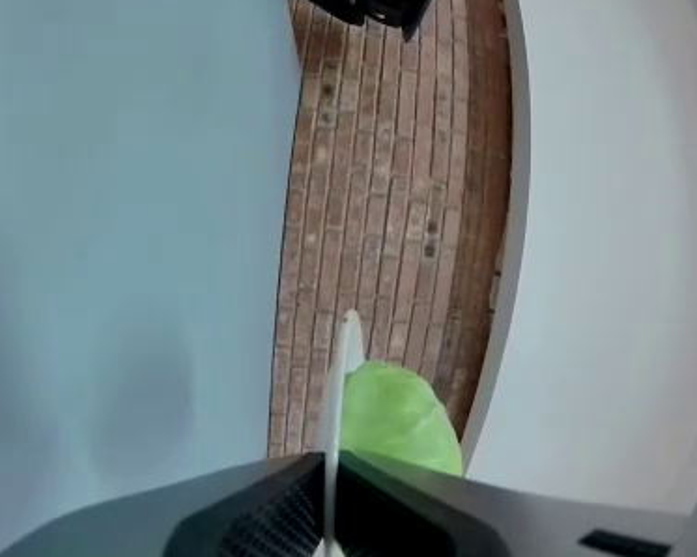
(1) Of the cabbage at pixel (400, 421) and pixel (311, 262), which has the smaller depth?
Solution: cabbage at pixel (400, 421)
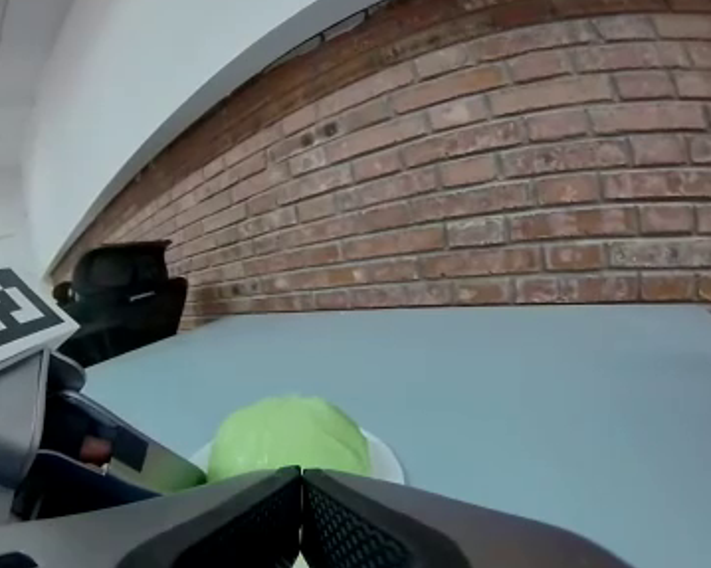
(2) Of pixel (151, 173) and pixel (399, 276), which has the smaller depth?
Solution: pixel (399, 276)
